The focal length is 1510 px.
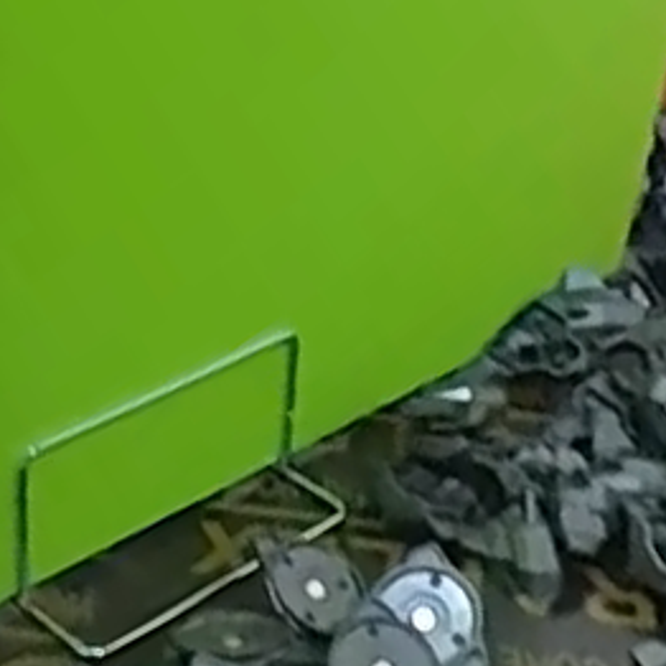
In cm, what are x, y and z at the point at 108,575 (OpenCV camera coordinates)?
(-9.2, 9.9, 60.6)

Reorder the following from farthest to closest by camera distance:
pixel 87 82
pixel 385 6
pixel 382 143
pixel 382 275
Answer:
pixel 382 275, pixel 382 143, pixel 385 6, pixel 87 82

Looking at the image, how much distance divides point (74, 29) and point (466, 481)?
0.330 metres

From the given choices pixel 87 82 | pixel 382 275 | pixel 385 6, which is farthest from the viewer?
pixel 382 275

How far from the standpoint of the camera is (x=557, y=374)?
0.729 m

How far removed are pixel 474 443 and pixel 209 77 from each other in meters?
0.245

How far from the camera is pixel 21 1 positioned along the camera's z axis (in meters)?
0.359

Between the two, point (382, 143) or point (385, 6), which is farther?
point (382, 143)

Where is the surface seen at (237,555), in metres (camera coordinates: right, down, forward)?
(-0.040, 0.093, 0.627)

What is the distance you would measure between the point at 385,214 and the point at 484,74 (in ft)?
0.222

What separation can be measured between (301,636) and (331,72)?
206 mm

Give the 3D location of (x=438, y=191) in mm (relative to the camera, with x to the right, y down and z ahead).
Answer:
(43, -58, 649)

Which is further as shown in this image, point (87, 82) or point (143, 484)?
point (143, 484)

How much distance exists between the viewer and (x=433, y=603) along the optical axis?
0.583 metres

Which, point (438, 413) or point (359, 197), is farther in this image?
point (438, 413)

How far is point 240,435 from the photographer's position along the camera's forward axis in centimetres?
64.2

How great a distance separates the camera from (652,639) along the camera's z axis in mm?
595

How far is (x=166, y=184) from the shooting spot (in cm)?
51.6

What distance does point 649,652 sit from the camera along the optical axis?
58.6 cm

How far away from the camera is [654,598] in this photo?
0.624 metres

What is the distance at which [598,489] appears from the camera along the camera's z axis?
63.4cm

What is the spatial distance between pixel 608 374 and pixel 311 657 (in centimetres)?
24.0

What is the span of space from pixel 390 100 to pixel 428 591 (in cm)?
18.7
